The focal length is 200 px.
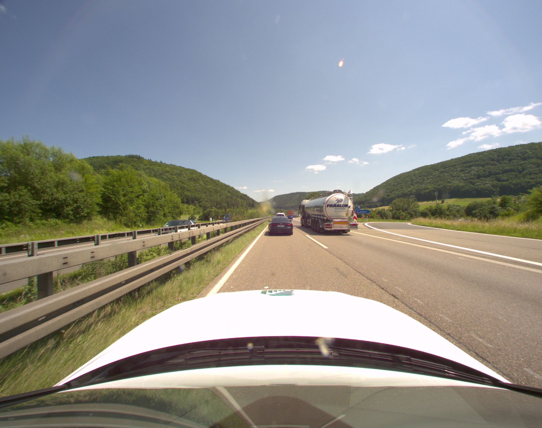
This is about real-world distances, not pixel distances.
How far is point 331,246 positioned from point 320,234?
19.8ft

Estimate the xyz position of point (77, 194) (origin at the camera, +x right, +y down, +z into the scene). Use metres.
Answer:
(-28.89, -2.57, 29.64)

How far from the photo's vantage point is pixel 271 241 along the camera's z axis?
38.5 ft

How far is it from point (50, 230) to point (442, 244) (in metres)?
34.9

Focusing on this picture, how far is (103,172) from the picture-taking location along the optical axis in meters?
33.6

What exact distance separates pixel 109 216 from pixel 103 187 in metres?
5.99

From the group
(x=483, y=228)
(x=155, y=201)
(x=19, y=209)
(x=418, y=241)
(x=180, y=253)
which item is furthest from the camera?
(x=155, y=201)

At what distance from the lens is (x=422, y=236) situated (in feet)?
42.6

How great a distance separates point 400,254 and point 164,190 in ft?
178

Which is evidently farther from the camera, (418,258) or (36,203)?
(36,203)

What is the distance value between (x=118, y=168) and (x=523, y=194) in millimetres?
60814

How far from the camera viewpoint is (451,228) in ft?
64.2

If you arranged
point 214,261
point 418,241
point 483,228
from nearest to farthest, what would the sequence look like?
point 214,261
point 418,241
point 483,228

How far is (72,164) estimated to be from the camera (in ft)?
93.5

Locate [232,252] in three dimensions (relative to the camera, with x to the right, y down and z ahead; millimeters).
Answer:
(-1616, 1512, 7746)

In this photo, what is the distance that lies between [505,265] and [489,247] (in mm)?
4036

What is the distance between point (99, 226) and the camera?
28069 millimetres

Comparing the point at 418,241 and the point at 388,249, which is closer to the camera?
the point at 388,249

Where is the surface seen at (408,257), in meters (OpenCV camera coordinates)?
(4.48, 1.49, 6.80)

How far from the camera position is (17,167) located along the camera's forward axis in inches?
831

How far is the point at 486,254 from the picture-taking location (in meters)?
7.15

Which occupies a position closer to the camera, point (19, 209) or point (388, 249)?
point (388, 249)

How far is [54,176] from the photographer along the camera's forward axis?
24022 mm
